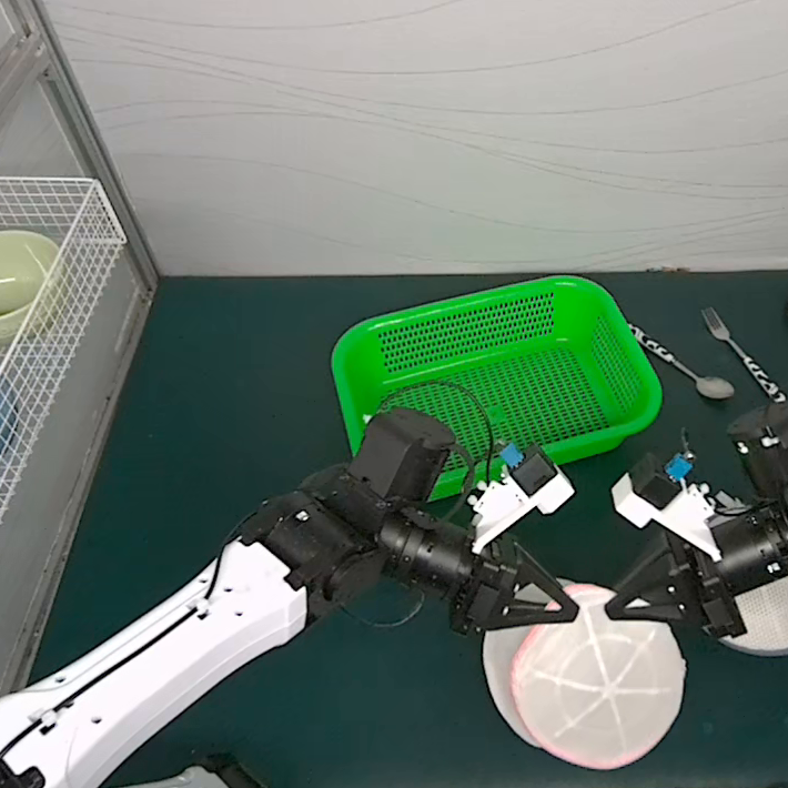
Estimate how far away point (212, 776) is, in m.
0.66
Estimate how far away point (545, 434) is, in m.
1.05
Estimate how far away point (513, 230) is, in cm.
119.3
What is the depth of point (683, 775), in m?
0.80
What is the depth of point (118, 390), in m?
1.13
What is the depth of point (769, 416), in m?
0.63
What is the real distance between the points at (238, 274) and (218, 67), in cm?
35.0
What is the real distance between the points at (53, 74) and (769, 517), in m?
0.94
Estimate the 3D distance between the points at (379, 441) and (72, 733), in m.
0.26
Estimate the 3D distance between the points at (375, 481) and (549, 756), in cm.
29.8
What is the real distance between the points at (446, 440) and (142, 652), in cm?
24.7
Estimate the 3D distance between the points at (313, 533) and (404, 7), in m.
0.66
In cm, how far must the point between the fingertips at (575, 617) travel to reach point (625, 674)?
6.6
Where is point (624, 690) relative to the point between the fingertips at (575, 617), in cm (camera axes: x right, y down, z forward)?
4.2, 6.4, 1.0
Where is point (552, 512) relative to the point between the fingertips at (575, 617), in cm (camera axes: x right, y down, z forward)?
-2.1, -9.3, -2.9
